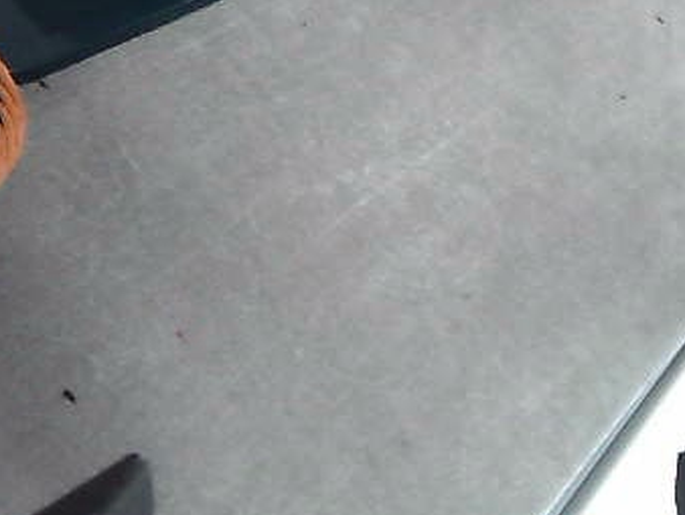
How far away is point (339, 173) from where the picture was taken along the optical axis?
0.394 metres

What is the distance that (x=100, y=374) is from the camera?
323mm

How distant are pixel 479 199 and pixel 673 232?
4.47 inches

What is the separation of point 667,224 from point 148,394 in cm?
27.4

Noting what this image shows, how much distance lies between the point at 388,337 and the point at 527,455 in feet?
0.246

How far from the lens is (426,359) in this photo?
1.222 feet

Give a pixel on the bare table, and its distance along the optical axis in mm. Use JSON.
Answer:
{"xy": [422, 213], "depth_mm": 402}

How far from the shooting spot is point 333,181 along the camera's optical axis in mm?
391

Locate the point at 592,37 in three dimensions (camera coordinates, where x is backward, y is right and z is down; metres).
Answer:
(-0.495, 0.137, -0.121)

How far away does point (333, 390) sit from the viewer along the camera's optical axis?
13.86 inches

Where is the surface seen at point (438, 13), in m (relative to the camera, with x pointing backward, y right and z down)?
(-0.458, 0.048, -0.122)

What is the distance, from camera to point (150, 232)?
35.1 cm

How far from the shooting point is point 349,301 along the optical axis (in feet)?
1.215

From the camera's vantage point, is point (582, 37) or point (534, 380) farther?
point (582, 37)

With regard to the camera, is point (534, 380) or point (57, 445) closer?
point (57, 445)

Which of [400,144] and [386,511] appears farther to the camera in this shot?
[400,144]

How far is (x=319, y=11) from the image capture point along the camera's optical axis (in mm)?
429

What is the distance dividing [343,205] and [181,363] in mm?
99
